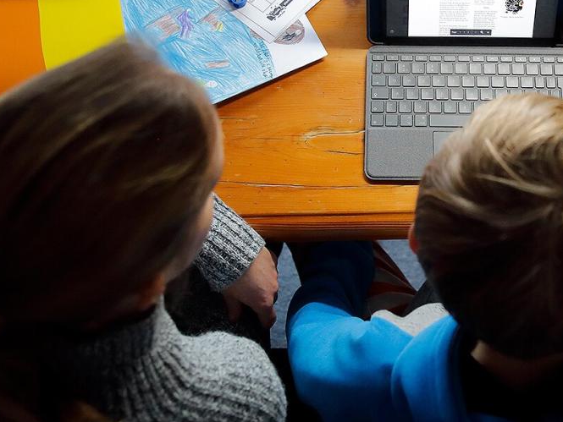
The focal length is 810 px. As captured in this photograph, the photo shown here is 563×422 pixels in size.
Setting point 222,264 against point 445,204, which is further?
point 222,264

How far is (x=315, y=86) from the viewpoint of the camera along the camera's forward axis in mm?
1045

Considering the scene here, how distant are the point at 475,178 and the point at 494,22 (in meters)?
0.44

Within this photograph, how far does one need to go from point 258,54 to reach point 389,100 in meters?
0.18

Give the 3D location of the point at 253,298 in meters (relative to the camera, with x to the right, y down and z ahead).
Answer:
(-0.03, 0.11, 1.03)

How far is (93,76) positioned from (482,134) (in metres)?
0.32

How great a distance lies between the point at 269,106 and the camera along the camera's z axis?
1034 millimetres

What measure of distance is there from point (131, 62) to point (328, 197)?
366 millimetres

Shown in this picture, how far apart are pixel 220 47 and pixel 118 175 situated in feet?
1.57

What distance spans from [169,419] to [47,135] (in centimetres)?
28

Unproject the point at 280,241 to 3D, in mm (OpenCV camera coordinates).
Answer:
(-1, 39, 1029)

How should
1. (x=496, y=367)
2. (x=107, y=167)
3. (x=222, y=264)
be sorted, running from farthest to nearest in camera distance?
(x=222, y=264) → (x=496, y=367) → (x=107, y=167)

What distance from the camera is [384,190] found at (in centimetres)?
98

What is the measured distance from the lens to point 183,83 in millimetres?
685

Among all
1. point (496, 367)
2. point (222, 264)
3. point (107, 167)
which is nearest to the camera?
point (107, 167)

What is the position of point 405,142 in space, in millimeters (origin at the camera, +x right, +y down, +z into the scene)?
(152, -84, 997)

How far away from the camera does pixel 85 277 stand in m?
0.63

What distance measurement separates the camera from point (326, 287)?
42.0 inches

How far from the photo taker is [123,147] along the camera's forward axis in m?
0.63

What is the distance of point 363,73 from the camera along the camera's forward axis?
105 cm

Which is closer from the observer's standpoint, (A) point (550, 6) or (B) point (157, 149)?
(B) point (157, 149)

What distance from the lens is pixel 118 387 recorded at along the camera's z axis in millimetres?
713

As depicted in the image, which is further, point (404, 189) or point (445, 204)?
point (404, 189)
